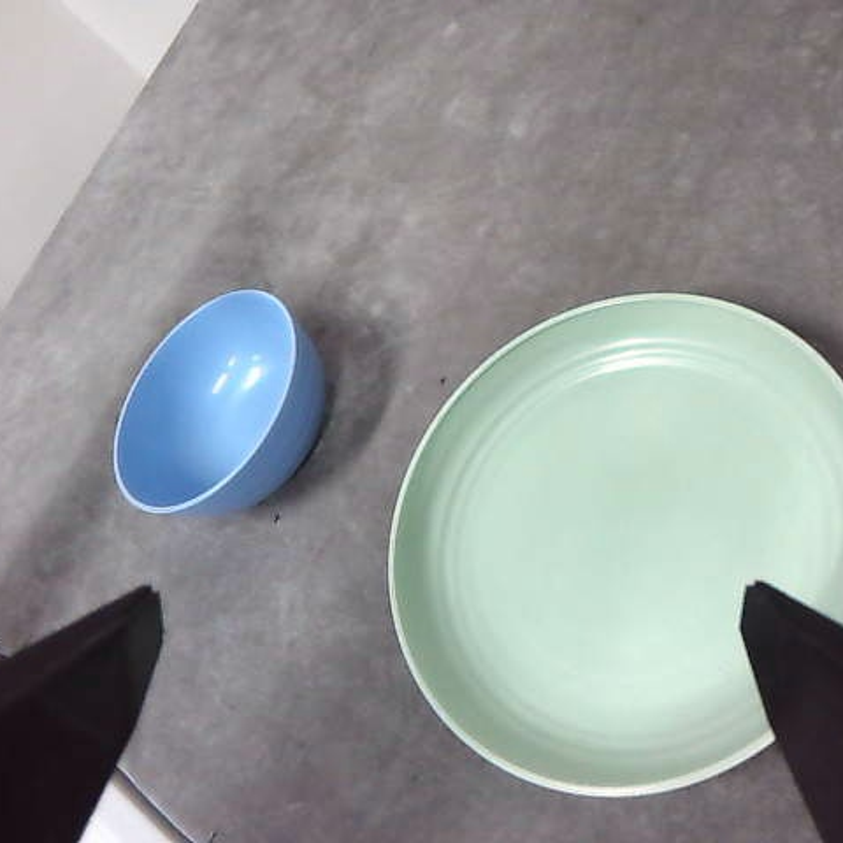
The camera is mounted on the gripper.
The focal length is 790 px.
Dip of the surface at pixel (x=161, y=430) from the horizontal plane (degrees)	66 deg
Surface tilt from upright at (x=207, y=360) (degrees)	31 deg
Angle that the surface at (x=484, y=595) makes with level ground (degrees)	10 deg
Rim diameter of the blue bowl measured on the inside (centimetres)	13.4 cm
